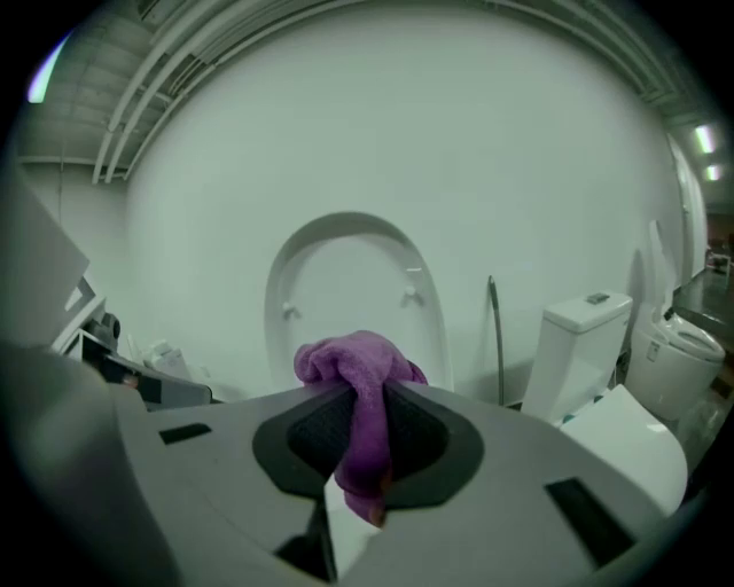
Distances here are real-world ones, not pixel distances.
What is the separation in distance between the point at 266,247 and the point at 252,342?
499 mm

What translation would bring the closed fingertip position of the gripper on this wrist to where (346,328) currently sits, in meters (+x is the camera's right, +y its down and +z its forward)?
(-0.040, 0.020, 0.241)

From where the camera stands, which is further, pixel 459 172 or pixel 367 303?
pixel 459 172

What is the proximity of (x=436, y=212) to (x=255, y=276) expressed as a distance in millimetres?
797

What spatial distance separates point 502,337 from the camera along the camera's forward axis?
0.603 m

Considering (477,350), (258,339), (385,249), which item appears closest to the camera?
(385,249)

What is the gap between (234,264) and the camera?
0.714 meters

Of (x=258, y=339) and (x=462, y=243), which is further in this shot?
(x=258, y=339)

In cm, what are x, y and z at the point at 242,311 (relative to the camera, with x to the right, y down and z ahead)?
(-64.1, 9.3, 76.0)

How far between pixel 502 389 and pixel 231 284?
1303 millimetres

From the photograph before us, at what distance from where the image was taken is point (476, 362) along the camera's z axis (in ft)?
2.105

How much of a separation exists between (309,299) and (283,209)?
49.7 centimetres

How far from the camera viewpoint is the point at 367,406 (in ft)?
0.310

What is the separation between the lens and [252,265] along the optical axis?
0.699 meters

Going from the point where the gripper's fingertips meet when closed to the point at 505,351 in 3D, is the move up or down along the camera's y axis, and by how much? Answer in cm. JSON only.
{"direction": "down", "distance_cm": 19.8}

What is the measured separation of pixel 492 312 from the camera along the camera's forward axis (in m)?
0.590

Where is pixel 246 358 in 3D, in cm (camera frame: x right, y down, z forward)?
(-69.8, 37.0, 82.5)

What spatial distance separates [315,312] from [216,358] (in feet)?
3.639

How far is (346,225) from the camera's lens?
325 millimetres

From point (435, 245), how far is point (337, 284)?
40.2cm

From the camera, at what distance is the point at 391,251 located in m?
0.319

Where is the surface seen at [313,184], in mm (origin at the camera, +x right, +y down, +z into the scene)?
(-216, -419, 589)

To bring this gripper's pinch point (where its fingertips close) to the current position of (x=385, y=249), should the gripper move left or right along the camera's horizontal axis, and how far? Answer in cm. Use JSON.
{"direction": "right", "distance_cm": 3.7}

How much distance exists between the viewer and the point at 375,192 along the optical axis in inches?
22.31

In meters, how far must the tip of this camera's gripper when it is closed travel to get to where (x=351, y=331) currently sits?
0.244

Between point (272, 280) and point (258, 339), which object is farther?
point (258, 339)

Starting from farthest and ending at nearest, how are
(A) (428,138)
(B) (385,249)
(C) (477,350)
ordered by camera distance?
(C) (477,350) > (A) (428,138) > (B) (385,249)
